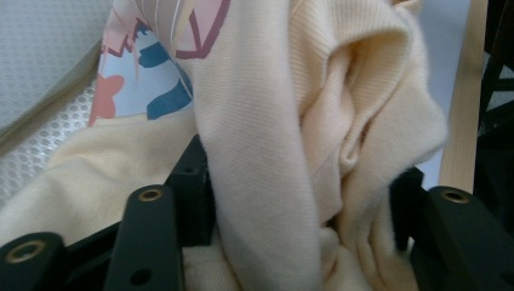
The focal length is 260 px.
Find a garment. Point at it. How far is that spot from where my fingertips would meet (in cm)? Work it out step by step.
Where the fingertips would meet: pixel (280, 160), depth ≈ 11.2 cm
Garment: pixel (317, 118), depth ≈ 6.8 cm
Forward = object depth - fingertip depth = 6.8 - 11.2 = -4.4 cm
Right of the fingertips ≈ 0.5 cm
Down from the fingertips ≈ -1.4 cm
Total distance = sqrt(forward^2 + right^2 + down^2) = sqrt((-4.4)^2 + 0.5^2 + (-1.4)^2) = 4.6 cm
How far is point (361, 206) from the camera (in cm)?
7.2
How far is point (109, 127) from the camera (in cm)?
9.2
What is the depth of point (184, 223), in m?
0.076
